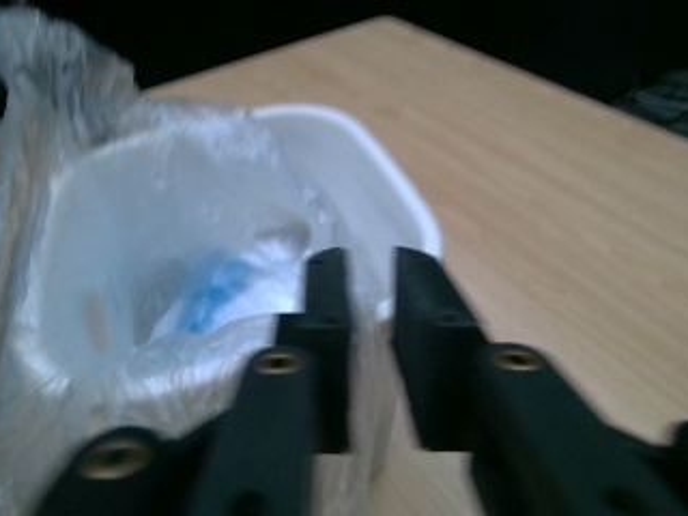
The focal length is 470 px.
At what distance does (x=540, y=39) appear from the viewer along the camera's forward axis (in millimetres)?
1488

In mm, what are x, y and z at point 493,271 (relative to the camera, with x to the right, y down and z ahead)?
(109, 10, 343)

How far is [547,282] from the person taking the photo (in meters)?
0.33

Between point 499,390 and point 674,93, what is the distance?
2.18 metres

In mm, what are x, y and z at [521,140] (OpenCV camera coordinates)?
(173, -114, 460)

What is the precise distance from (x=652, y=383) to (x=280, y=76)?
503 millimetres

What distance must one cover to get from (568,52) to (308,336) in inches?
68.00

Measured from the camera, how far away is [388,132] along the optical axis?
1.573 ft

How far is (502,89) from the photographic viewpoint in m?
0.54

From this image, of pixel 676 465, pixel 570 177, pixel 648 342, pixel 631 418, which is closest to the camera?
pixel 676 465

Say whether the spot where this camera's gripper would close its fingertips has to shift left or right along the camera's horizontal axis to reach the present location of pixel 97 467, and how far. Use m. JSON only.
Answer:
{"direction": "left", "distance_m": 0.034}

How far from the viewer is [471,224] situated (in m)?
0.38

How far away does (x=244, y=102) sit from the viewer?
540 mm

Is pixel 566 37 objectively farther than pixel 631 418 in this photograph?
Yes

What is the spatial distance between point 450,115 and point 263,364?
47.8cm

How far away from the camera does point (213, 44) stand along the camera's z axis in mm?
828

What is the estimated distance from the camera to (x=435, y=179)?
0.42 metres

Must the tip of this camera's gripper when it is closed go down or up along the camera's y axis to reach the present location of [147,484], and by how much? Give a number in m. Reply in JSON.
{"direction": "down", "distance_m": 0.019}

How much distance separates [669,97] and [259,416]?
85.12 inches

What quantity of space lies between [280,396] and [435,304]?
0.04 meters

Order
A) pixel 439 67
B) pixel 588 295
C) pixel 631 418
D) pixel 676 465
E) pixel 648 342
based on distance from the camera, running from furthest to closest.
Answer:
pixel 439 67 > pixel 588 295 > pixel 648 342 > pixel 631 418 > pixel 676 465

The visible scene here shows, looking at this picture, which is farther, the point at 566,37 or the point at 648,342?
the point at 566,37

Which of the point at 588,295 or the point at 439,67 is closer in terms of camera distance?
the point at 588,295

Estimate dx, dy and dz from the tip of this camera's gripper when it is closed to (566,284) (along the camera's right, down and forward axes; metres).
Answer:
(0.151, 0.012, 0.220)

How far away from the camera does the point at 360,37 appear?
2.152ft

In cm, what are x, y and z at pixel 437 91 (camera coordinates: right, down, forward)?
(10.7, -19.1, 53.6)

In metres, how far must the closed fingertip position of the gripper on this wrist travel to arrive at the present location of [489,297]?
0.23
